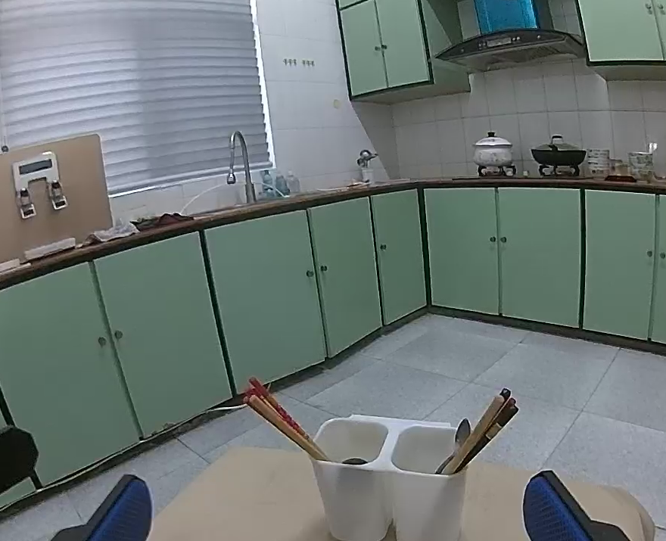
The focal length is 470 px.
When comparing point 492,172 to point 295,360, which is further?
point 492,172

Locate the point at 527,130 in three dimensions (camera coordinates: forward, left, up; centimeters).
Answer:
(257.3, -116.6, 88.7)

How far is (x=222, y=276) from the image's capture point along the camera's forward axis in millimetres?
1756

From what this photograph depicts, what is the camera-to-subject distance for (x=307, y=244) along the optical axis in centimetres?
201.7

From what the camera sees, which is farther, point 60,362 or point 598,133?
point 598,133

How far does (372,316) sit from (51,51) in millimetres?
2059

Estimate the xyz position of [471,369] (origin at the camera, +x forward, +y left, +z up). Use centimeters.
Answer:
(193.9, -60.6, -42.3)

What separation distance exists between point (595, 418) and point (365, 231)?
1.372m

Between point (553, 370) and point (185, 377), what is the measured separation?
1524 mm

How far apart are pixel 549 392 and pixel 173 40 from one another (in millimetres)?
2380

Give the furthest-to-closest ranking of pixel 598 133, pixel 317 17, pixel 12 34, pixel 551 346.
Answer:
pixel 317 17 > pixel 598 133 > pixel 551 346 > pixel 12 34

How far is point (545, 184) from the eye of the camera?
6.798 feet

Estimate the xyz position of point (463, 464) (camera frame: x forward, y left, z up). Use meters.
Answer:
(0.359, -0.112, -0.163)

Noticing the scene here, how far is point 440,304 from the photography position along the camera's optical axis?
270.4 centimetres

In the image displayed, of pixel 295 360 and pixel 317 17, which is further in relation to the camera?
pixel 317 17

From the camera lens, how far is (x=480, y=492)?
1.581 feet

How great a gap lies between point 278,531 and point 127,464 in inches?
50.37

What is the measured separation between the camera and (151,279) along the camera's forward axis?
61.15 inches

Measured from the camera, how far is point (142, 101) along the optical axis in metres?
2.006

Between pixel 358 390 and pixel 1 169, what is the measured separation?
1.661m

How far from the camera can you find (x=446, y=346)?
7.308 feet

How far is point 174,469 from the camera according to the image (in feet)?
4.700

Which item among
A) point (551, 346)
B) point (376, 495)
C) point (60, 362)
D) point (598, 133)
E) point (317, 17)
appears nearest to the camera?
point (376, 495)
